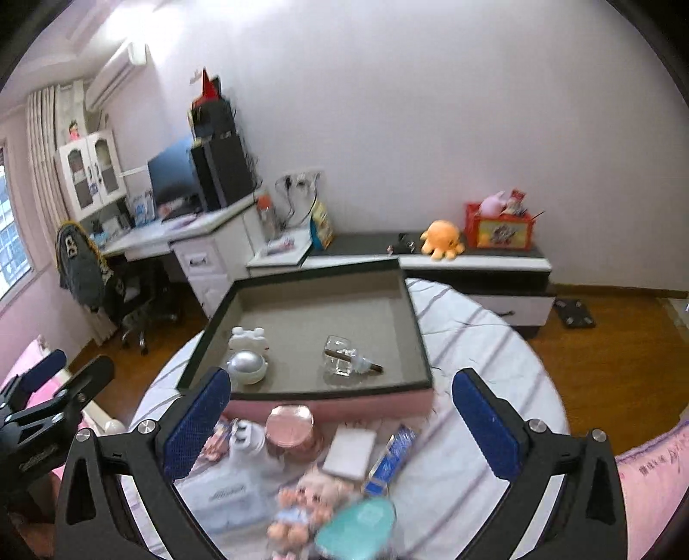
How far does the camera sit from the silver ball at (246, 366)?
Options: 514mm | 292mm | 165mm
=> 292mm
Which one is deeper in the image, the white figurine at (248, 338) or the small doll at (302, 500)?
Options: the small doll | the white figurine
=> the white figurine
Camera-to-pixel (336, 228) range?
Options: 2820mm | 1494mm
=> 1494mm
